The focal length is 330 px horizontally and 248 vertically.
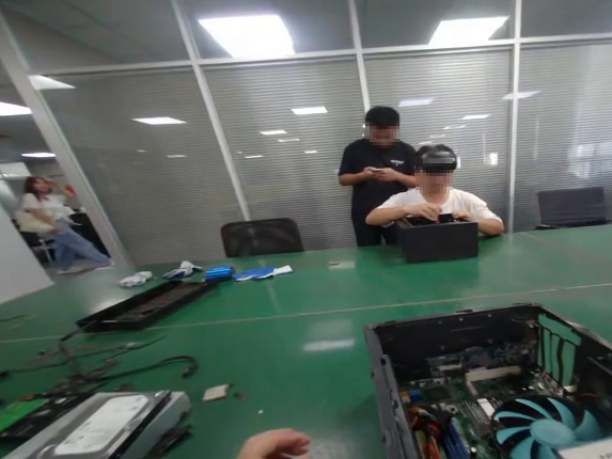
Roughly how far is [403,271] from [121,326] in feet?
2.859

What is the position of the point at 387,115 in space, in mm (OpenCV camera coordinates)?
(470, -845, 1989)

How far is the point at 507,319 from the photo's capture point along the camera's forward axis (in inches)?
17.17

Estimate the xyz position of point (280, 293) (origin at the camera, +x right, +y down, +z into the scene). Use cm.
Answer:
(-8.5, 28.6, 114.9)

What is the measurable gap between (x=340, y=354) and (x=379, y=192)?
1844mm

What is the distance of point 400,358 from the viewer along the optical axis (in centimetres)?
46.0

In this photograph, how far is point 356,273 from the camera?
1.232 metres

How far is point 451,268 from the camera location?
114.9 cm

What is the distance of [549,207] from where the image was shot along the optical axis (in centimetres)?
216.4

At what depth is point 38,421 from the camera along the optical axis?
1.866 feet

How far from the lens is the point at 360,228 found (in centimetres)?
236.4

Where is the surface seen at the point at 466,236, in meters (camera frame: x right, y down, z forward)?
(0.613, 0.029, 1.198)

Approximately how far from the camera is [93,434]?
0.447 metres

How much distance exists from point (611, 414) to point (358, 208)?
215.0 cm

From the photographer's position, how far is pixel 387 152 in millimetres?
2156
